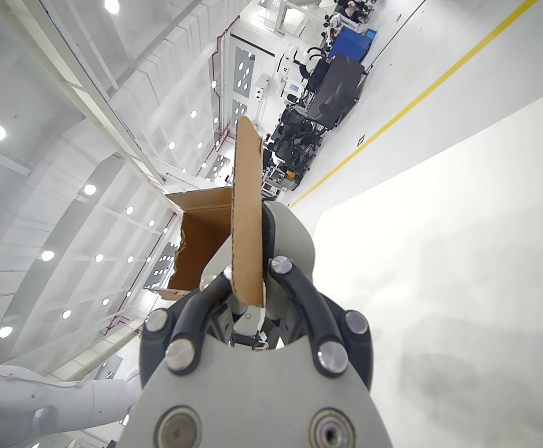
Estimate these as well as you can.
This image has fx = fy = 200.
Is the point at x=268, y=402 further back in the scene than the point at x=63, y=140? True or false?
False
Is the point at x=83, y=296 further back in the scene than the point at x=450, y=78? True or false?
True
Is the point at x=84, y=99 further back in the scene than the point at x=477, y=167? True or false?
True
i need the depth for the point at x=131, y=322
5.09 m
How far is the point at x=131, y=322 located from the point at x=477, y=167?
6.82 m
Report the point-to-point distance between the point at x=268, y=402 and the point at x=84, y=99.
4.09 m
